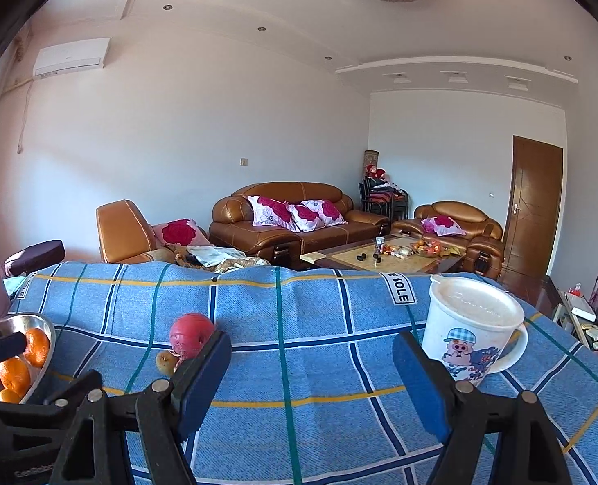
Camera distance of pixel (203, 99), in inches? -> ~88.1 inches.
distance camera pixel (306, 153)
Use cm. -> ~338.8 centimeters.
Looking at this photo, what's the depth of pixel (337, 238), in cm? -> ~260.5 centimeters.
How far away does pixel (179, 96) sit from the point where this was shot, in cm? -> ~205.4 centimeters.
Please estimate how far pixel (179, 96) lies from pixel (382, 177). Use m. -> ~3.240 meters.
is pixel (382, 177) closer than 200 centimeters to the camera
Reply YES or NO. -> NO.
